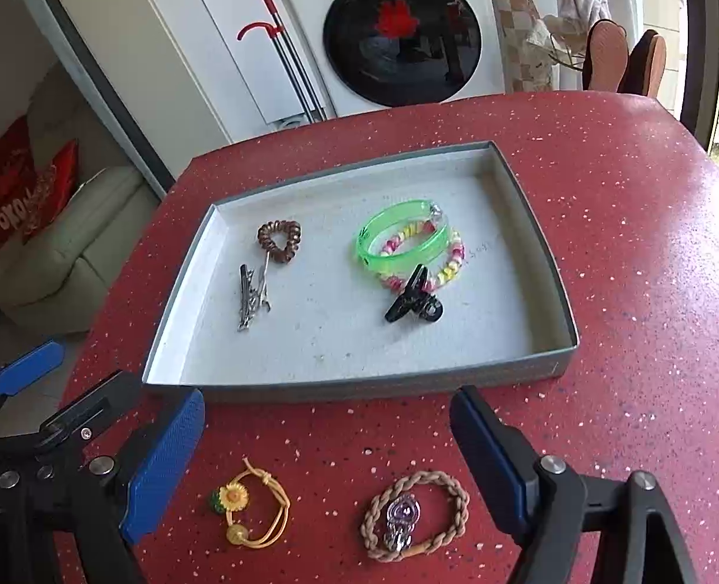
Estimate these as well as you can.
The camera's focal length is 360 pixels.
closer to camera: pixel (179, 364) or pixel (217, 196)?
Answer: pixel (179, 364)
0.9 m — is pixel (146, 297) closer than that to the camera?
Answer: Yes
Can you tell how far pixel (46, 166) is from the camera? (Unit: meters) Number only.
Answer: 1.065
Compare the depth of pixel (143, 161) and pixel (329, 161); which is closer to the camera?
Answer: pixel (329, 161)
